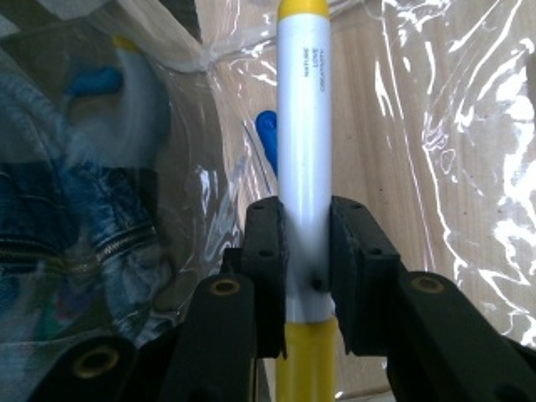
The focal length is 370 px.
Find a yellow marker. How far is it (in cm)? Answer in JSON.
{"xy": [305, 371], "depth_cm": 11.6}
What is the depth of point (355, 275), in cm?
8.2
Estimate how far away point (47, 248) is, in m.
0.236
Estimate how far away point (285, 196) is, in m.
0.120
